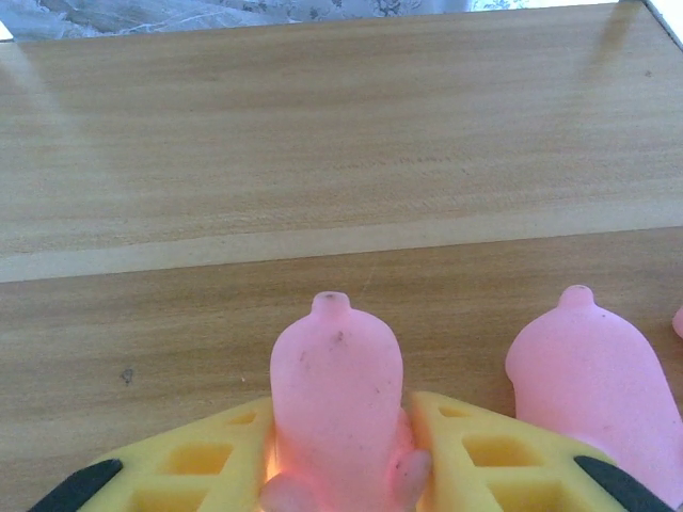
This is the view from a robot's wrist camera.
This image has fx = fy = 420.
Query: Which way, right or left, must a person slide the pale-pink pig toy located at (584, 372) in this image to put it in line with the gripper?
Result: Left.
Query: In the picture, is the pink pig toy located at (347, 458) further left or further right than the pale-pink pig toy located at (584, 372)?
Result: Left.
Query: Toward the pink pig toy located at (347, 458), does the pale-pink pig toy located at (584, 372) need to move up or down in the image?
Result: Down.
